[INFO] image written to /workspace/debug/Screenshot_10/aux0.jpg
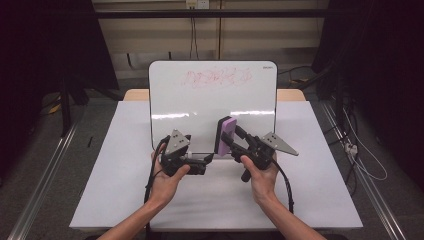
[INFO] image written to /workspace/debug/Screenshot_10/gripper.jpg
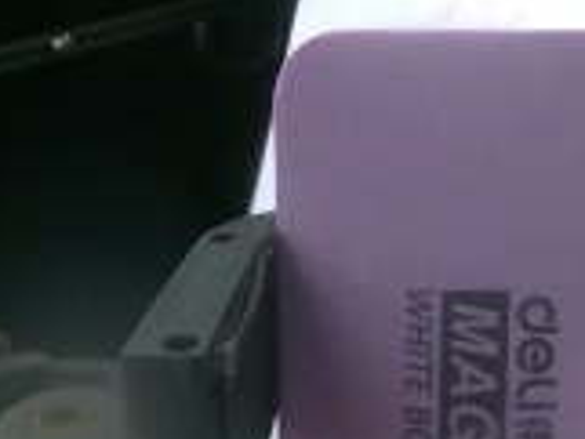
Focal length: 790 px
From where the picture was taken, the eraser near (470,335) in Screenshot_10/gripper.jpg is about 8.3 cm away.
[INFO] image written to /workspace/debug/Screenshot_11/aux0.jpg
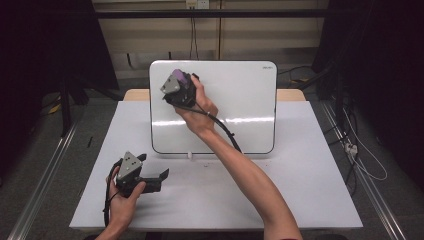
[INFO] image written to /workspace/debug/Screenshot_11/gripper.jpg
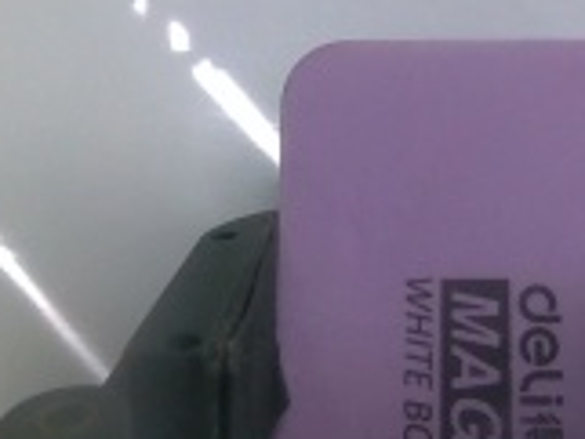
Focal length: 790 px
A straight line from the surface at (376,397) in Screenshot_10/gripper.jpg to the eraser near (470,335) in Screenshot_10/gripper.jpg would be 1.2 cm long.
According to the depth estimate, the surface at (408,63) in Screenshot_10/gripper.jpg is 8.6 cm from the camera.
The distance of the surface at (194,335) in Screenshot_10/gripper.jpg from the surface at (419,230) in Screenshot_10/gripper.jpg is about 2.8 cm.
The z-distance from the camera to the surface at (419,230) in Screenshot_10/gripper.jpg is 8.5 cm.
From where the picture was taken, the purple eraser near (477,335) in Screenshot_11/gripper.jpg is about 8.4 cm away.
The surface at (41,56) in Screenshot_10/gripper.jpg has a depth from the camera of 121.5 cm.
